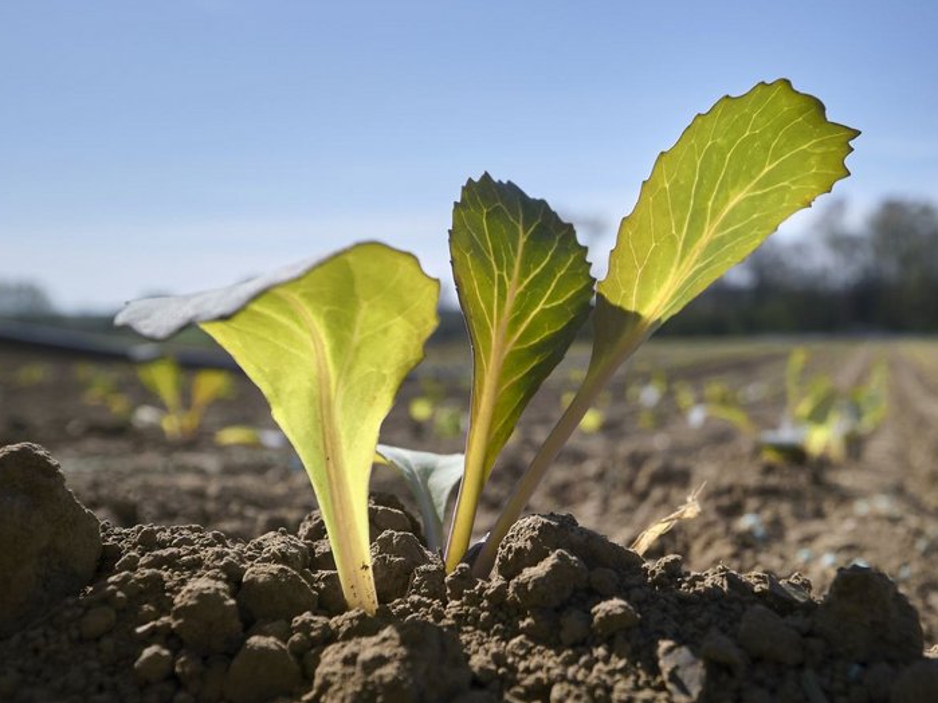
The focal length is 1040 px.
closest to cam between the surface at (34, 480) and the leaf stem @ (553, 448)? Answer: surface at (34, 480)
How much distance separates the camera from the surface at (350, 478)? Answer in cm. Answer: 13.7
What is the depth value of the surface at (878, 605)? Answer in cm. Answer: 12.5
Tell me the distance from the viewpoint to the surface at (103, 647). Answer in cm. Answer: 12.1
